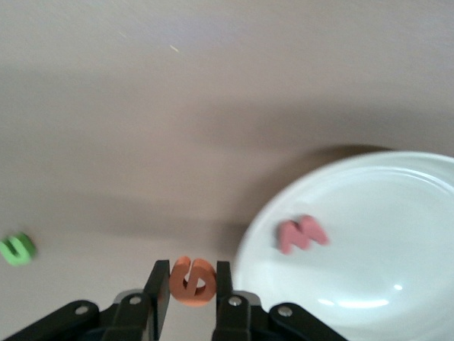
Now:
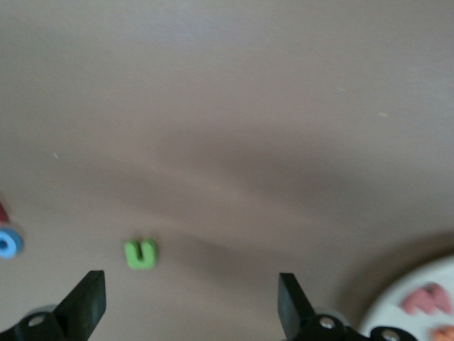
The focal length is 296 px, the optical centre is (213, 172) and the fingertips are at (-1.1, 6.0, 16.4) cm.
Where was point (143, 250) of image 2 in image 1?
[14, 246]
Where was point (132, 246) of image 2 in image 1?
[4, 244]
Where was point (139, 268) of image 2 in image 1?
[18, 263]
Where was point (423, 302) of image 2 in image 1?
[296, 237]
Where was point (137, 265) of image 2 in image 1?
[15, 260]
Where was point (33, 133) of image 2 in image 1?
out of view
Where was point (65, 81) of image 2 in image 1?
out of view
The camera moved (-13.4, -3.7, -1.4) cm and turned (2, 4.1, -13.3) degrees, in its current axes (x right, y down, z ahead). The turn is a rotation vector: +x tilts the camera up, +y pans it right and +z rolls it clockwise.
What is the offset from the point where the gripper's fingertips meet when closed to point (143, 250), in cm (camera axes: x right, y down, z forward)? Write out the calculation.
Same point in image 1: (14, 246)
Lens distortion: small
Without the rotation = (14, 246) rotated by (-2, -4.1, 13.3) degrees = (-34, 208)
Shift in x = -34 - 143 = -177 px
Pixels from centre = -34 - 213 = -247 px
Depth = (focal length * move right - pixels from centre * move ahead) / shift = (296 * (-13.4) - (-247) * (-1.4)) / (-177) = (-3966.4 - 345.8) / (-177) = -4312.2 / (-177) = 24.4 cm
Right of the camera = (x - centre x) * depth / focal length = (143 - 213) * 24.4 / 296 = -5.8 cm
Down from the camera = (y - centre y) * depth / focal length = (250 - 172) * 24.4 / 296 = 6.4 cm
From the fingertips = (right, down, depth) - fingertips = (-5.8, 6.4, 24.4) - (-1.1, 6.0, 16.4) = (-4.7, 0.4, 8.0) cm
Would closing now pinch that exact spot? no
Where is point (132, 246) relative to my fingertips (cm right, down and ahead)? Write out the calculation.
Same point in image 1: (4, 244)
Lens distortion: small
Without the rotation = (4, 244) rotated by (-2, -4.1, 13.3) degrees = (-44, 203)
Shift in x = -44 - 132 = -176 px
Pixels from centre = -44 - 213 = -257 px
Depth = (focal length * move right - pixels from centre * move ahead) / shift = (296 * (-13.4) - (-257) * (-1.4)) / (-176) = (-3966.4 - 359.8) / (-176) = -4326.2 / (-176) = 24.6 cm
Right of the camera = (x - centre x) * depth / focal length = (132 - 213) * 24.6 / 296 = -6.7 cm
Down from the camera = (y - centre y) * depth / focal length = (246 - 172) * 24.6 / 296 = 6.2 cm
From the fingertips = (right, down, depth) - fingertips = (-6.7, 6.2, 24.6) - (-1.1, 6.0, 16.4) = (-5.6, 0.2, 8.2) cm
Would closing now pinch that exact spot? no
